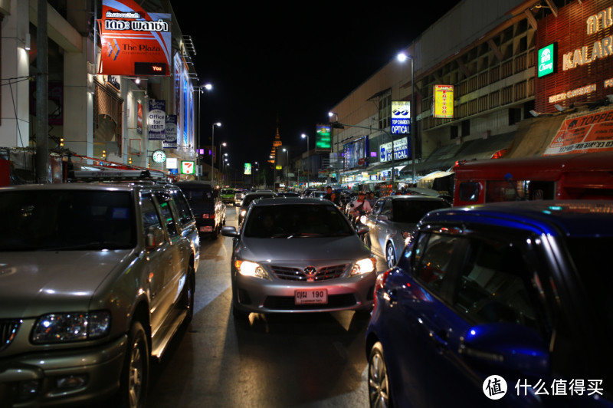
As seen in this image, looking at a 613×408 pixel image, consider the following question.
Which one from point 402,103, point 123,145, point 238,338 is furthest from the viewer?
point 402,103

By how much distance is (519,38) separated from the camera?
24.5m

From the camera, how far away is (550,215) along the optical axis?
206 centimetres

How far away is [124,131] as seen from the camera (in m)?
28.3

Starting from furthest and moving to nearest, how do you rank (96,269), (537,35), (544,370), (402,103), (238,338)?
(402,103) > (537,35) > (238,338) > (96,269) > (544,370)

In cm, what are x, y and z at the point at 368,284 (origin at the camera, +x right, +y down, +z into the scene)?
(80, 102, 580)

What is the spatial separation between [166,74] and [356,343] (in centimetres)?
1552

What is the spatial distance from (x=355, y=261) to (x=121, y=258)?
10.0 ft

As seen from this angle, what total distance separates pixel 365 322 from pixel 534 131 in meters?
16.2

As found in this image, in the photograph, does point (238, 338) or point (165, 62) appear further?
point (165, 62)

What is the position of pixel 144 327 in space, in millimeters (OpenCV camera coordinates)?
(-1325, 1012, 3725)

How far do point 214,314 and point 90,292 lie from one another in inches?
158

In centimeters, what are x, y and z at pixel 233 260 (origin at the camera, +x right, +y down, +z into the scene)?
(-99, 76, 618)

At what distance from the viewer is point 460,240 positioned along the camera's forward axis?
105 inches

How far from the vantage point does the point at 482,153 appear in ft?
84.2

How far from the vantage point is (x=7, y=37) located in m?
15.3

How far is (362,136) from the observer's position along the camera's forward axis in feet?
185

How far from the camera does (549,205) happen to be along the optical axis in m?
2.38

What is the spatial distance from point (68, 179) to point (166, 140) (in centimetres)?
2631

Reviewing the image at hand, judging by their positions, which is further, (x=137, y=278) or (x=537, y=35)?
(x=537, y=35)

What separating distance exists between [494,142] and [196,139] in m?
59.4

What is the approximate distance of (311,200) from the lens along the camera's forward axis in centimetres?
773

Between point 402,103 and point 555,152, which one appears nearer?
point 555,152
